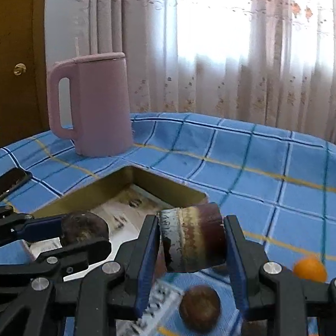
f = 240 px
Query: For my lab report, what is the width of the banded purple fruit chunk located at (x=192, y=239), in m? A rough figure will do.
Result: ~0.03 metres
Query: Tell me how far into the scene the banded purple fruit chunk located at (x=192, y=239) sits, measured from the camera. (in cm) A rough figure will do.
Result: ~10 centimetres
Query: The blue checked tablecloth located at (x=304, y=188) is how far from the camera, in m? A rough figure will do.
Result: ~0.37 metres
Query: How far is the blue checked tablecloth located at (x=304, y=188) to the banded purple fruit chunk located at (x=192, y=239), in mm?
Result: ~331 millimetres
